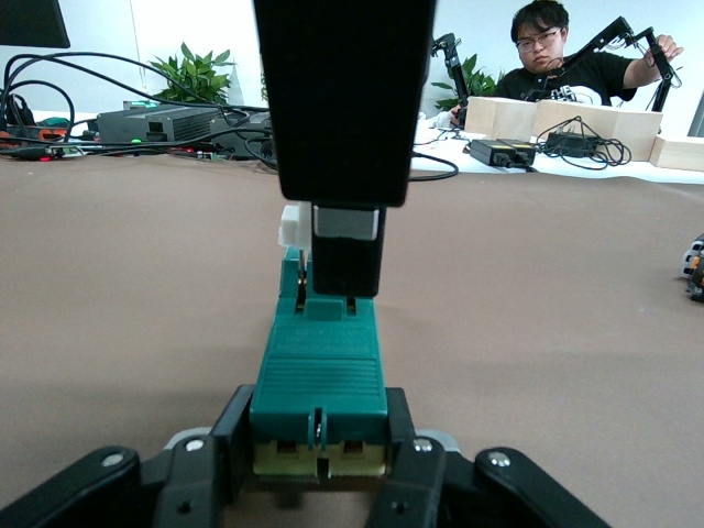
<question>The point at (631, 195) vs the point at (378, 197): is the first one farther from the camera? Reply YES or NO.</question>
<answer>YES</answer>
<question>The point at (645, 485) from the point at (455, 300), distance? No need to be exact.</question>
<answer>Roughly 13 cm</answer>
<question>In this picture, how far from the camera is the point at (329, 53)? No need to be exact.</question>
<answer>Roughly 9 cm</answer>
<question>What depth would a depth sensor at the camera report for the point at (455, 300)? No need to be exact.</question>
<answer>Roughly 26 cm</answer>
